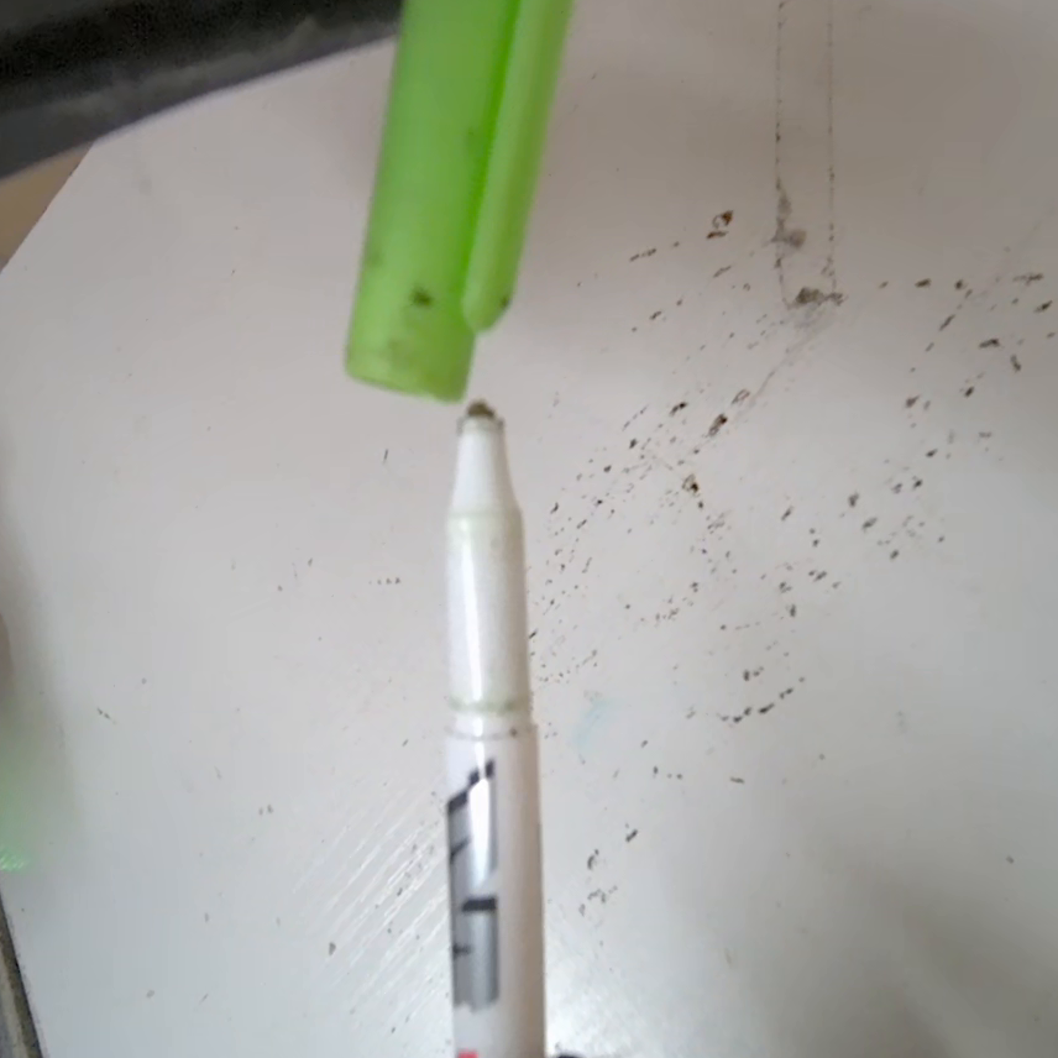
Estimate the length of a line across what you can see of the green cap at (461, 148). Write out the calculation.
Actual size ≈ 1.3 cm
Endpoints: (384, 133), (540, 164)
Size in pixels = √((540 − 384)² + (164 − 133)²) = 159 px
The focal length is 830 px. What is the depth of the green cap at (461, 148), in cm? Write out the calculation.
Depth = focal length × actual size / size in pixels = 830 × 1.3 / 159 = 6.8 cm
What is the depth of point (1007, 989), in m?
0.128
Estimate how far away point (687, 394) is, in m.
0.186
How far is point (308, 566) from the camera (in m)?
0.230
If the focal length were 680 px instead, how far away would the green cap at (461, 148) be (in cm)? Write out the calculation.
Depth = focal length × actual size / size in pixels = 680 × 1.3 / 159 = 5.6 cm
